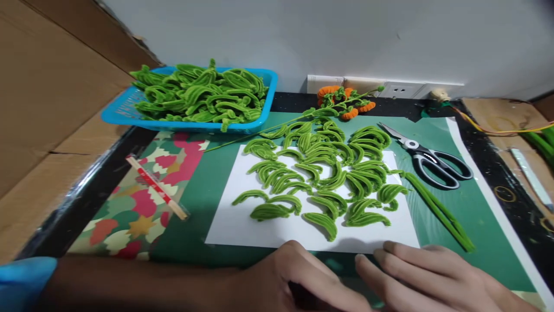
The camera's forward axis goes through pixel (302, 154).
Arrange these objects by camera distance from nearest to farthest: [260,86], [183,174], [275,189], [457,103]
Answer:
[275,189]
[183,174]
[260,86]
[457,103]

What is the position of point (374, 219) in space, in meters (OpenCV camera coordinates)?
(0.100, 0.120, 0.193)

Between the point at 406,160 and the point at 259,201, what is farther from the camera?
the point at 406,160

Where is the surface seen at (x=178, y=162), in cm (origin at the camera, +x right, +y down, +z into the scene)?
(-22.8, 1.9, 25.5)

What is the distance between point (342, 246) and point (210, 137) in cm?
34.1

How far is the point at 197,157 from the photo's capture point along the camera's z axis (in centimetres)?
25.9

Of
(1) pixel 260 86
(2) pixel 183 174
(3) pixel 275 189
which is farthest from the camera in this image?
(1) pixel 260 86

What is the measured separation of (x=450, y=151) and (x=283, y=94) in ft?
1.326

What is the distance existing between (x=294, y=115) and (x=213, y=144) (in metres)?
0.190

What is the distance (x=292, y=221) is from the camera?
0.675 feet

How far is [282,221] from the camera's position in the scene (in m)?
0.202

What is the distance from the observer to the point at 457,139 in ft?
0.938

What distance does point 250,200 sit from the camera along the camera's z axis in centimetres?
22.1

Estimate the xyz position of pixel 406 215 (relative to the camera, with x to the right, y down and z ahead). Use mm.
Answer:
(161, 123, 214)

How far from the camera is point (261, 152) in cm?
25.2

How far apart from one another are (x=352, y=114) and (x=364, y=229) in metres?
0.272

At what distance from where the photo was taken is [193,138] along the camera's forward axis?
283 millimetres

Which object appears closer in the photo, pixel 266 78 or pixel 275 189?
pixel 275 189

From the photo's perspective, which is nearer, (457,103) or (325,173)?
(325,173)

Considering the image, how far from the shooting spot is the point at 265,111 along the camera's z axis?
240 millimetres

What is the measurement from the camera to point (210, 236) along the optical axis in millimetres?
194

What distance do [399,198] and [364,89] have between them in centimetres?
31.4

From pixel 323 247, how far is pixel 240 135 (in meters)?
0.290
